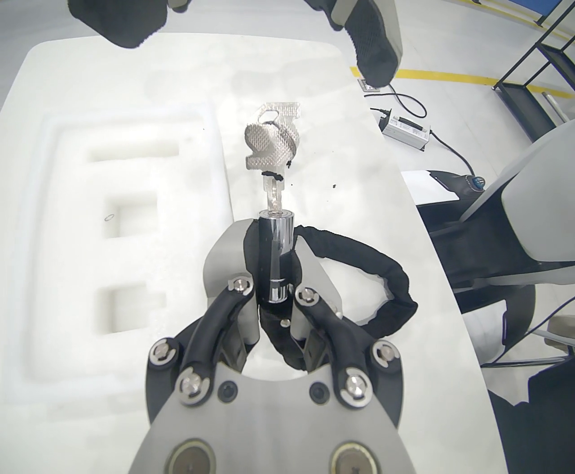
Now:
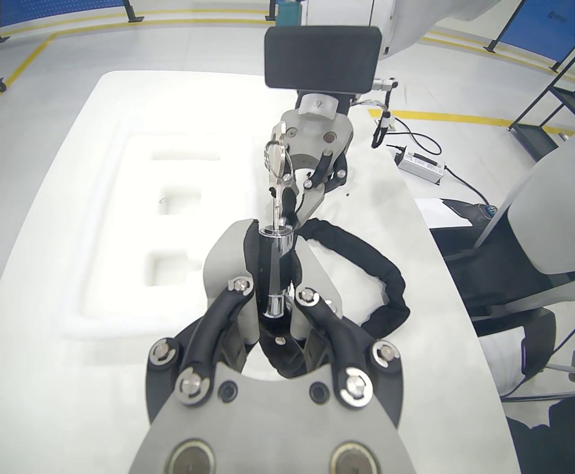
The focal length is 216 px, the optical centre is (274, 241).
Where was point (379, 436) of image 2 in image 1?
on the gripper
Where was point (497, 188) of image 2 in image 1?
[482, 154]
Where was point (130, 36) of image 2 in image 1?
out of view
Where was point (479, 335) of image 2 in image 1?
[462, 311]
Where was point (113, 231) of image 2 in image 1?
[51, 264]
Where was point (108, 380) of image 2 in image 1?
[81, 434]
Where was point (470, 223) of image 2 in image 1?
[457, 197]
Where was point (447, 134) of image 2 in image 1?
[432, 94]
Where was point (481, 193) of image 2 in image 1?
[466, 159]
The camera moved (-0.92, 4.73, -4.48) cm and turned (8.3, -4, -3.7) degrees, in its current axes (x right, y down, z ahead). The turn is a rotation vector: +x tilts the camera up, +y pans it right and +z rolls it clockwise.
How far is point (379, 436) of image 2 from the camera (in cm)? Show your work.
In image 1: it moves with the camera, so can't triangulate
Depth ~ 5.0 cm
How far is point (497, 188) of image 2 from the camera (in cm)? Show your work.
In image 1: (482, 154)
Lens distortion: too large to triangulate
Depth ~ 129.8 cm
